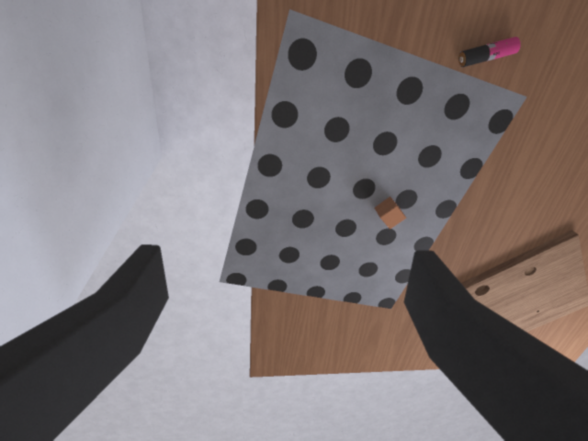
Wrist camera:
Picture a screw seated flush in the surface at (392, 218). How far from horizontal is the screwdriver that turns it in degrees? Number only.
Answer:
90
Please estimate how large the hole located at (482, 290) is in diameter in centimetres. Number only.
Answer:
2.1
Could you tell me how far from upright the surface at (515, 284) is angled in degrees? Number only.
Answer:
90
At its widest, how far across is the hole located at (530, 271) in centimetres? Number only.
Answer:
1.6
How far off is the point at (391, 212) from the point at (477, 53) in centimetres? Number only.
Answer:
17.0
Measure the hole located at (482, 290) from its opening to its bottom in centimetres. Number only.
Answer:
0.8
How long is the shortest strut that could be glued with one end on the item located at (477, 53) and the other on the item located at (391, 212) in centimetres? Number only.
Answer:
14.6
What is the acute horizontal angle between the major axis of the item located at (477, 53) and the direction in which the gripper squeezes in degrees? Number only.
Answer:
15
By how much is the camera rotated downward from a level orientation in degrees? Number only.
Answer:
57
